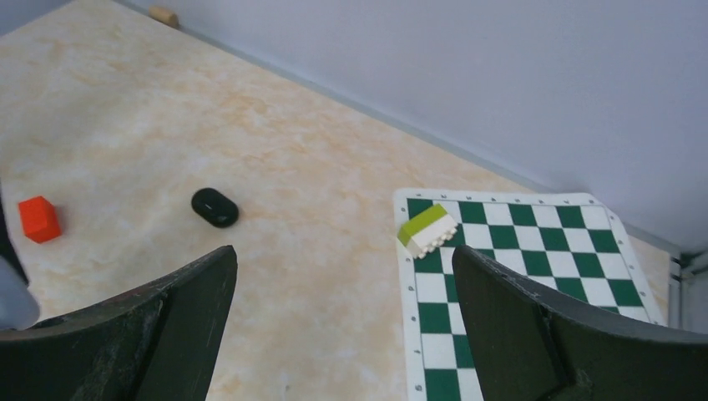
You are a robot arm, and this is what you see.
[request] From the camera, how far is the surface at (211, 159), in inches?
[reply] 20.4 inches
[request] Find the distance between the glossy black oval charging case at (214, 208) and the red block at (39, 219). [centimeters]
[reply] 19.9 centimeters
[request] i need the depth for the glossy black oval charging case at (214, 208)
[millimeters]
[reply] 453 millimeters
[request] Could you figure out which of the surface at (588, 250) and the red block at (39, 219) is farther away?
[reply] The surface at (588, 250)
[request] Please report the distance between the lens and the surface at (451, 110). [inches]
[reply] 21.9 inches
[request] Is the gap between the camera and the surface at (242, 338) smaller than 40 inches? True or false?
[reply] True
